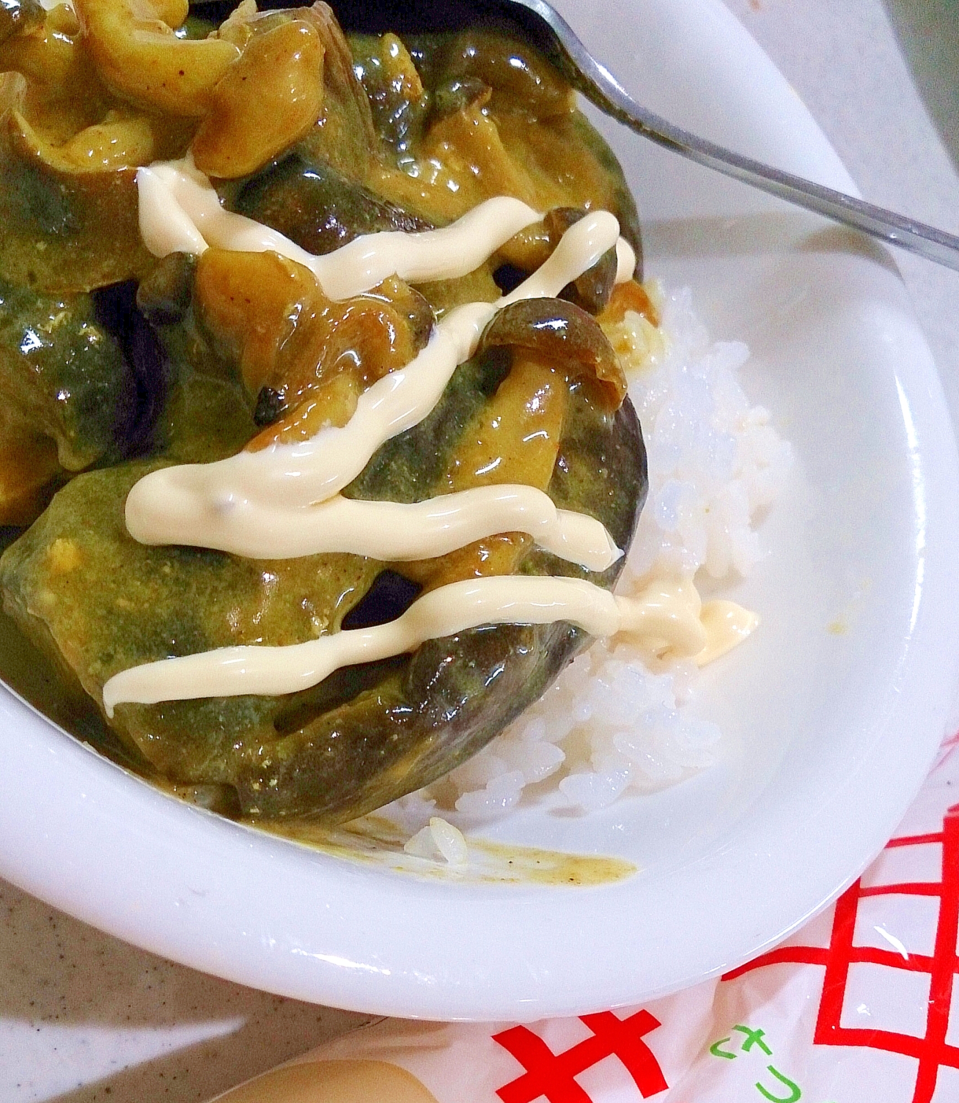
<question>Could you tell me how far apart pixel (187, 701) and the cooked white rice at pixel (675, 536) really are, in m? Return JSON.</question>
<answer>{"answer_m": 0.128}</answer>
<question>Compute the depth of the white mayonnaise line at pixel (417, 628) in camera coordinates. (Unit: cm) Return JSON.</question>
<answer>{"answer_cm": 26.6}</answer>
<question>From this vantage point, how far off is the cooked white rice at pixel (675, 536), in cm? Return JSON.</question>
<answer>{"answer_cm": 34.0}</answer>
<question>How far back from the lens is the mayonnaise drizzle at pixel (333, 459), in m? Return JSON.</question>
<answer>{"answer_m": 0.252}</answer>
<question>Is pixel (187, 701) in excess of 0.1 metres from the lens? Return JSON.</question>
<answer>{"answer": true}</answer>
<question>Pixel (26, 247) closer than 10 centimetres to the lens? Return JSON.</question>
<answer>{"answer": false}</answer>
